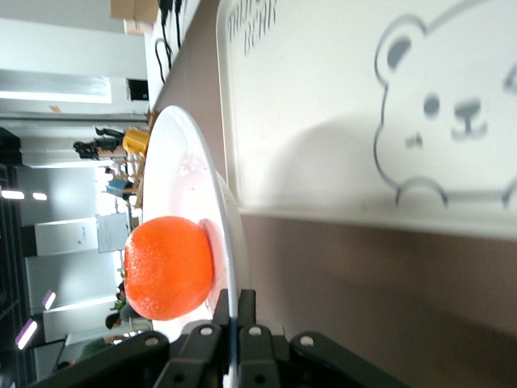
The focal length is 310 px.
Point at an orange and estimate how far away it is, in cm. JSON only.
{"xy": [167, 256], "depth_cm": 20.6}
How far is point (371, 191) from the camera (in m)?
0.198
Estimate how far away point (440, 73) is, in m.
0.151
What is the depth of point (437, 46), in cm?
15.2
